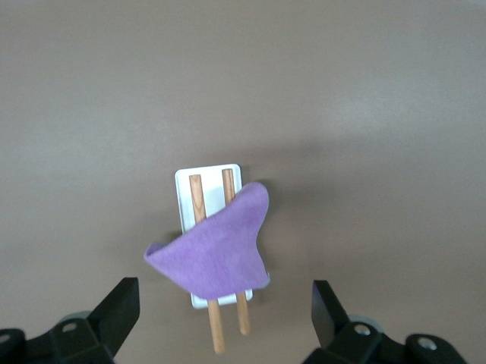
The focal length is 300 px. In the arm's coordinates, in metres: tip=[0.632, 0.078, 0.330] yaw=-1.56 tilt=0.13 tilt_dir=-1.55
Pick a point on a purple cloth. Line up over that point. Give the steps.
Purple cloth: pixel (213, 261)
Spot straight below the gripper: (216, 222)
Offset right in the image ~ -0.005 m
Offset up in the image ~ -0.049 m
Image right, in the arm's axes = (cos(yaw), sin(yaw)) = (cos(-1.56), sin(-1.56)) = (0.011, -1.000)
Image up, in the arm's axes = (-sin(yaw), cos(yaw)) = (1.000, 0.011)
Move = offset right * image right + offset up * image up = -0.005 * (0.011, -1.000) + (-0.049) * (1.000, 0.011) = (-0.049, 0.004) m
Target = tip + move = (0.632, 0.078) + (-0.049, 0.004) = (0.583, 0.082) m
Distance to move = sqrt((-0.049)**2 + 0.004**2) = 0.049 m
Lined up already (within 0.02 m)? 0.049 >= 0.02, so no
